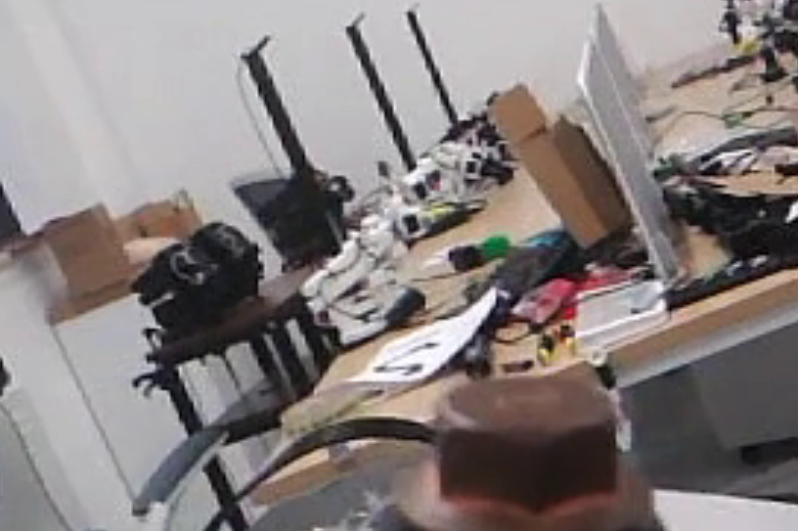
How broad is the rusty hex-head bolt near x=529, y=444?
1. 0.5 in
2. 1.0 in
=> 1. 0.5 in
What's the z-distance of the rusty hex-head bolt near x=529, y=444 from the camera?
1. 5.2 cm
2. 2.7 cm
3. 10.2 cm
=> 3. 10.2 cm
